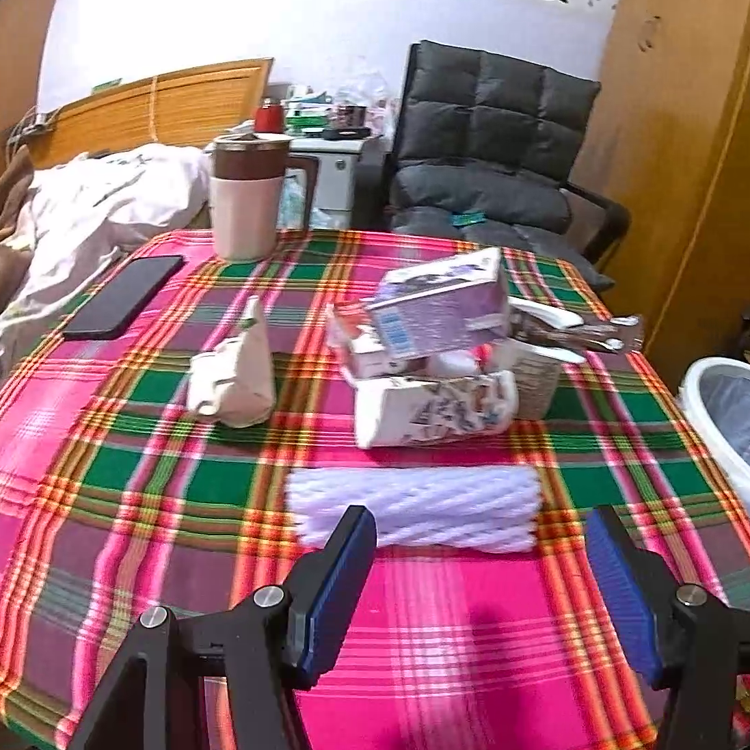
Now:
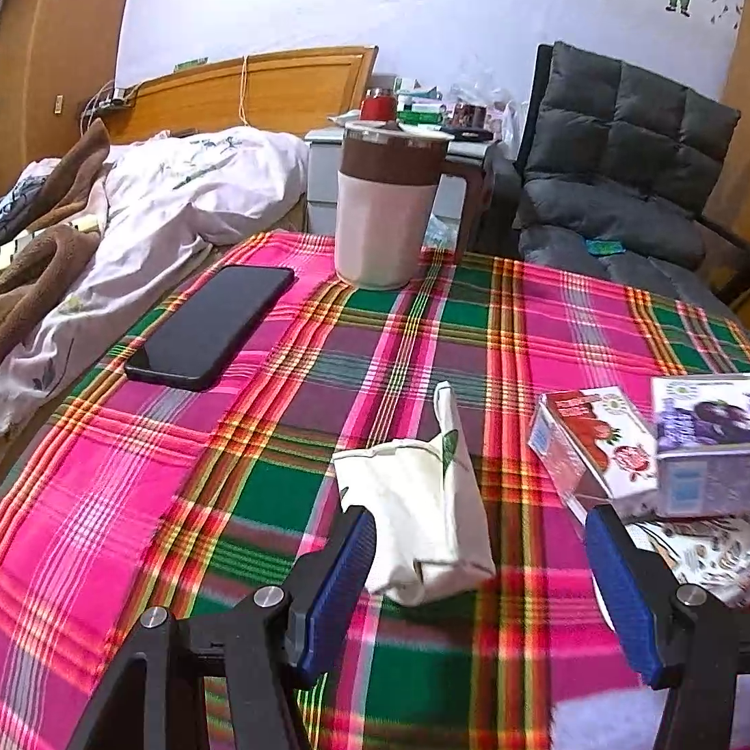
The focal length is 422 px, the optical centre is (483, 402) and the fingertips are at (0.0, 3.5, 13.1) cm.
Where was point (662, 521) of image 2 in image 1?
[408, 373]
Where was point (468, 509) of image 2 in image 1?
[252, 356]
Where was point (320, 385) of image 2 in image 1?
[192, 325]
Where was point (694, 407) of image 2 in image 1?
[406, 280]
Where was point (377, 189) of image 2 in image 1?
[237, 187]
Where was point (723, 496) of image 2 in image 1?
[427, 335]
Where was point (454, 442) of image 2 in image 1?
[250, 324]
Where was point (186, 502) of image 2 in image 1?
[99, 398]
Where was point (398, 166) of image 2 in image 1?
[253, 166]
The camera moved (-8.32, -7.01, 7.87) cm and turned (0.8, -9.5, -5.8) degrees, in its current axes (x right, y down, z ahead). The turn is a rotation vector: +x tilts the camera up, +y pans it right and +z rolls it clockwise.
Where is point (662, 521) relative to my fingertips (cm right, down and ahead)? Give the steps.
Same point in image 1: (408, 373)
Lens distortion: too large to triangulate
Estimated depth ≈ 17.3 cm
Right of the camera ≈ 8.1 cm
Down from the camera ≈ 5.4 cm
From the fingertips = (right, down, depth) - fingertips = (8.1, 5.4, 17.3) - (0.0, 3.5, 13.1) = (8.1, 1.9, 4.2) cm
Would the fingertips close on that exact spot? no
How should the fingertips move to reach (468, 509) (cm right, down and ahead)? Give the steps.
Same point in image 1: (252, 356)
Lens distortion: too large to triangulate
Estimated depth ≈ 14.6 cm
Right of the camera = (x - centre x) × depth / focal length = (468 - 483) × 14.6 / 422 = -0.5 cm
Down from the camera = (y - centre y) × depth / focal length = (509 - 402) × 14.6 / 422 = 3.7 cm
From the fingertips = (right, down, depth) - fingertips = (-0.5, 3.7, 14.6) - (0.0, 3.5, 13.1) = (-0.5, 0.2, 1.5) cm
Would the fingertips close on that exact spot? maybe
